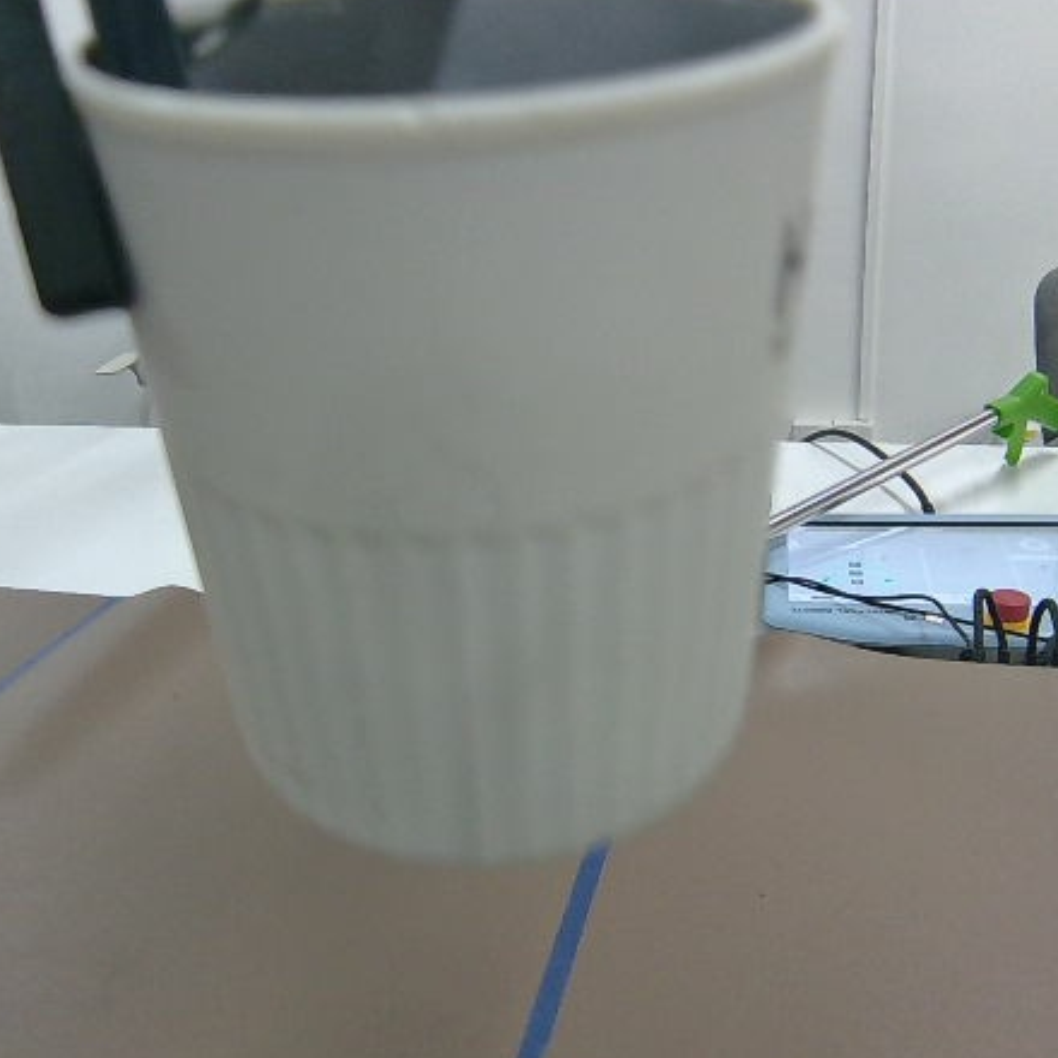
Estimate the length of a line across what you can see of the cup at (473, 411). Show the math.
Actual size ≈ 6.4 cm
Edges: (156, 401), (783, 422)
Size in pixels = sqrt((783 - 156)^2 + (422 - 401)^2) = 627 px
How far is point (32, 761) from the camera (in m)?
0.607
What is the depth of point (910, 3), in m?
2.167
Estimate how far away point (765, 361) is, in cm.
10.9
